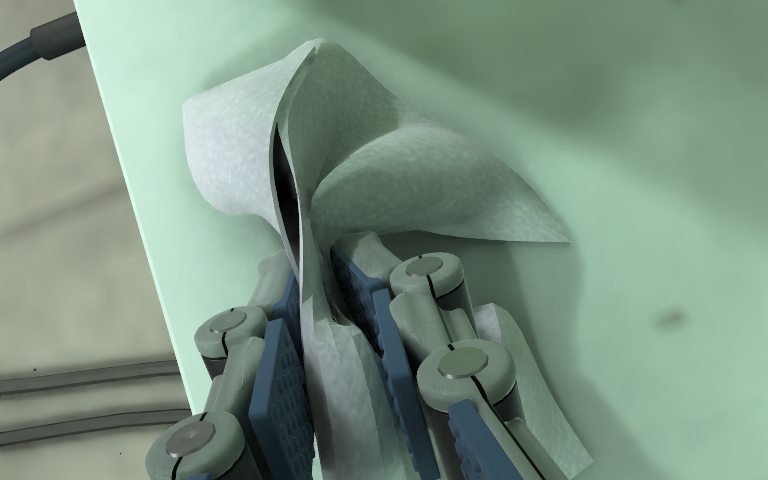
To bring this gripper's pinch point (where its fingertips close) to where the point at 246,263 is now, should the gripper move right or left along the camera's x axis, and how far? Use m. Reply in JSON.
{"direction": "left", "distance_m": 0.034}

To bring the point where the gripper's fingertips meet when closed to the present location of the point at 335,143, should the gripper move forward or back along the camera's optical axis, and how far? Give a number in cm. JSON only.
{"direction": "forward", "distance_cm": 4.5}

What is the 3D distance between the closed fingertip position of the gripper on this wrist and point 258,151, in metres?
0.045

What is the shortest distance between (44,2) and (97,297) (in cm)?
61.6

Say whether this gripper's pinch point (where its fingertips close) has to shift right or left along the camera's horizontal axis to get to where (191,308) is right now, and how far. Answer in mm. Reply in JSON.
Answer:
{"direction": "left", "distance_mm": 51}

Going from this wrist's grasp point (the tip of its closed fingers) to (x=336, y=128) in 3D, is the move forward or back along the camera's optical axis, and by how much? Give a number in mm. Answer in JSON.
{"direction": "forward", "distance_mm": 46}

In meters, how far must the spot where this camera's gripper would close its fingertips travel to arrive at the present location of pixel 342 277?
0.009

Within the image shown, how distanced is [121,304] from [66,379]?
0.462 ft

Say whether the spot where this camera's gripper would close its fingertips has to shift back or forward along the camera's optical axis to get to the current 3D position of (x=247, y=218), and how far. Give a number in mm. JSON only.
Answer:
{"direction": "forward", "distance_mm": 62}

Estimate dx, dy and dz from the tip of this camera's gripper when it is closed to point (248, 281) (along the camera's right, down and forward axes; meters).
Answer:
(-0.033, -0.004, 0.055)

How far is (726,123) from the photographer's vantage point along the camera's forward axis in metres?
0.224

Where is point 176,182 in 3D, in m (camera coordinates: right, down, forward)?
(-0.071, -0.020, 0.240)

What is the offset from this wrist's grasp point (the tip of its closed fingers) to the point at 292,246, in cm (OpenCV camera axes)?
(-1.2, -1.6, 0.2)

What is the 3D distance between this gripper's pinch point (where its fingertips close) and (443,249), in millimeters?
61

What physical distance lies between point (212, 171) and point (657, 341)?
5.42 inches

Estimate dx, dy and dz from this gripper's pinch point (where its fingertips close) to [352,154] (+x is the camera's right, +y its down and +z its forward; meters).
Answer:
(0.003, -0.041, 0.018)

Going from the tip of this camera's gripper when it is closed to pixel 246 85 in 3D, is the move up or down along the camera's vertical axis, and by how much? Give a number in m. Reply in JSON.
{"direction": "up", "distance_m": 0.062}

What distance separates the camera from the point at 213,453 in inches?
4.27

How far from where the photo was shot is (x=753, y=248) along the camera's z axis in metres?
0.211

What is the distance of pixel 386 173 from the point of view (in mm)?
184
